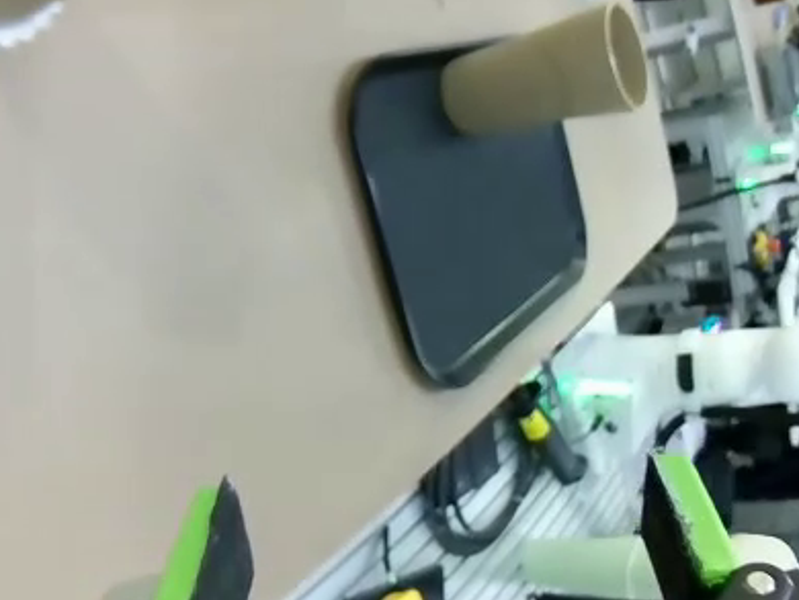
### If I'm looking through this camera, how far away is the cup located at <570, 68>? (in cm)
53.9 cm

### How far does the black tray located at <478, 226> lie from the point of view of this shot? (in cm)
63.8 cm

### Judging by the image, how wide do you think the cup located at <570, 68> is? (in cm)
7.1 cm

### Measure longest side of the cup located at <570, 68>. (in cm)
17.3 cm

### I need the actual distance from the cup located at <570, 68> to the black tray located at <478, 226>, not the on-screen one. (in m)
0.166 m

